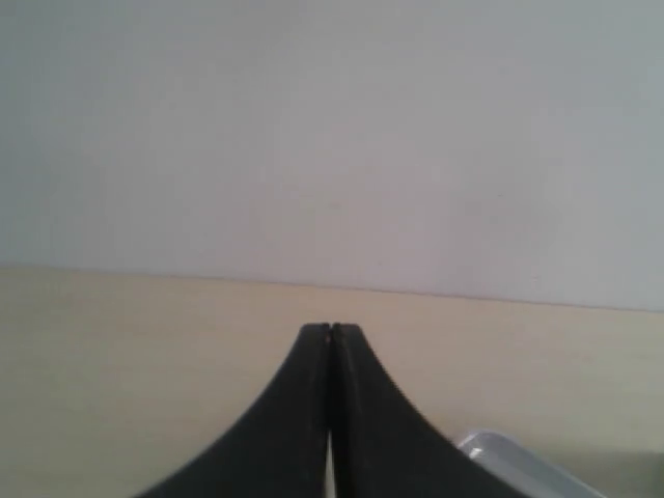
1. Taking 60 centimeters as the threshold, is the surface at (93, 425) beyond it from the camera?
(A) No (B) Yes
A
2. Taking 70 centimeters as the threshold, is the white tray located at (509, 455) beyond it from the camera?
(A) Yes (B) No
B
3. Taking 4 centimeters as the threshold, is the surface at (331, 412) beyond it from the camera?
(A) No (B) Yes
B
4. Taking 50 centimeters as the threshold, is the surface at (314, 273) beyond it from the camera?
(A) Yes (B) No
A
